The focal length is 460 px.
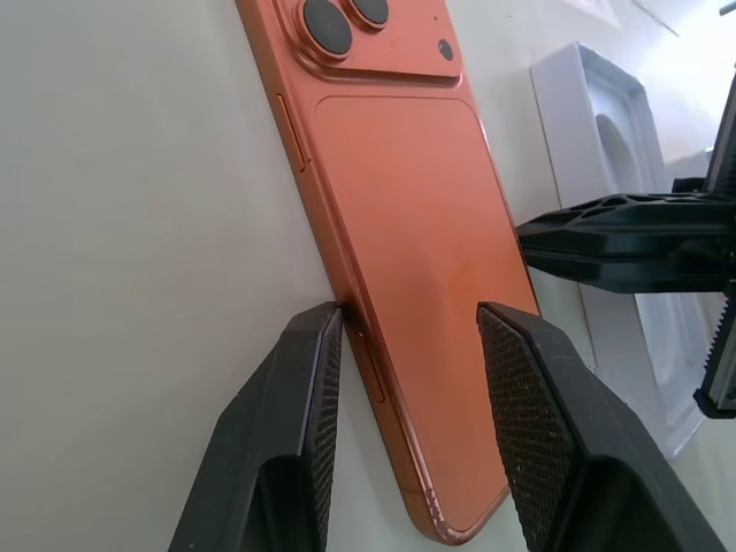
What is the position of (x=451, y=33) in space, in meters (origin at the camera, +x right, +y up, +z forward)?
(0.027, 0.081, 0.149)

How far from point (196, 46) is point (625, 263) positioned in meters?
0.138

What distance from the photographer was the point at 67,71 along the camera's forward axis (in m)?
0.081

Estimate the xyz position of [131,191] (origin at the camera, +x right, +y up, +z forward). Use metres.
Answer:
(-0.045, 0.017, 0.085)

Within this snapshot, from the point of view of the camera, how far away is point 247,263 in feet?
0.314

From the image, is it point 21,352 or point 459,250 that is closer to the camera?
point 21,352

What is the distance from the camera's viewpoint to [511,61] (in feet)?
0.662

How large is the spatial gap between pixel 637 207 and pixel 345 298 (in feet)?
0.337

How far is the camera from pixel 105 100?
8.5 cm

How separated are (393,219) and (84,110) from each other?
0.223ft

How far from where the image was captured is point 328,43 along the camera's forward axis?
108 mm

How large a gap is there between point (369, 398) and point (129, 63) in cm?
8.8

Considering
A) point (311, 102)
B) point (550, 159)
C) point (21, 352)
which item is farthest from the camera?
point (550, 159)

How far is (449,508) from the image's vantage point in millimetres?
106

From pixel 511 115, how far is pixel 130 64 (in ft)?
0.499

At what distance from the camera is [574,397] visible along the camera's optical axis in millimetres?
64

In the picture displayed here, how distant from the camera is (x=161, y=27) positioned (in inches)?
3.69

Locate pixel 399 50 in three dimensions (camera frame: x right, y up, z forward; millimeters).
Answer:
(8, 64, 126)

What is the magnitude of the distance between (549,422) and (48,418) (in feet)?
0.252

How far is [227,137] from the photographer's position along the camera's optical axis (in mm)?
99

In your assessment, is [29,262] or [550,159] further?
[550,159]

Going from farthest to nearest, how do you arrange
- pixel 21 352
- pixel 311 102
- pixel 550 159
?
1. pixel 550 159
2. pixel 311 102
3. pixel 21 352
